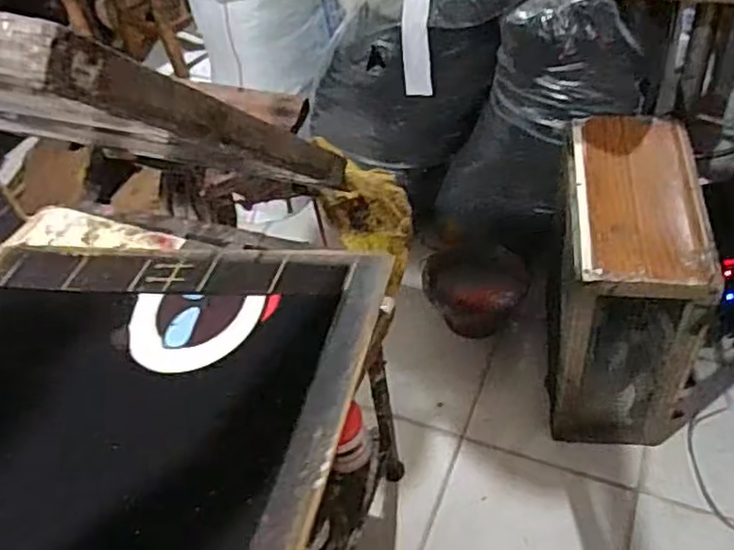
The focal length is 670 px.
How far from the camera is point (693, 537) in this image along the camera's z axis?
4.493ft

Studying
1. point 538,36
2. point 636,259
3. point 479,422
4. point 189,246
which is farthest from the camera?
point 479,422

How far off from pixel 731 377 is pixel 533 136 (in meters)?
0.778

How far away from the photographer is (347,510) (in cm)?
132.0

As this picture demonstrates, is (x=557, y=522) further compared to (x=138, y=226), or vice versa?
(x=557, y=522)

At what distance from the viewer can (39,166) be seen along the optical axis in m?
2.515

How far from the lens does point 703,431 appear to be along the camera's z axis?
1505 millimetres

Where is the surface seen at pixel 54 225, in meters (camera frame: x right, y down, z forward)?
(-0.478, -0.076, 1.065)

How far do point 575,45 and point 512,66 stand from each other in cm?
16.3

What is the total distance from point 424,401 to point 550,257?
48.8cm

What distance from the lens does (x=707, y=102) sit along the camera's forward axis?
1.886 meters

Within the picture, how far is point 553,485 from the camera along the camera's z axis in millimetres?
1453

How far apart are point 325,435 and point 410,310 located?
107.7cm

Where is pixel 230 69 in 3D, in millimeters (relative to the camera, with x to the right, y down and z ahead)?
(-374, -567, 1878)

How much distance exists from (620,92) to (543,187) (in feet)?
1.051

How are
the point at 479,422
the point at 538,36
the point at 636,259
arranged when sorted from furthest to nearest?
1. the point at 479,422
2. the point at 538,36
3. the point at 636,259

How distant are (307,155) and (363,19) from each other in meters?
0.954

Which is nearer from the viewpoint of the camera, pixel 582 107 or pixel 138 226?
pixel 138 226

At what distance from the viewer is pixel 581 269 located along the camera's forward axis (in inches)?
44.77

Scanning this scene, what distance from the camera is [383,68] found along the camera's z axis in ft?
5.292

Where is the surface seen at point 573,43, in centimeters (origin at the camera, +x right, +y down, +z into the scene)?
(43.0, -48.1, 136.6)

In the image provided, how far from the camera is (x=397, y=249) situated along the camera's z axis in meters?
1.002
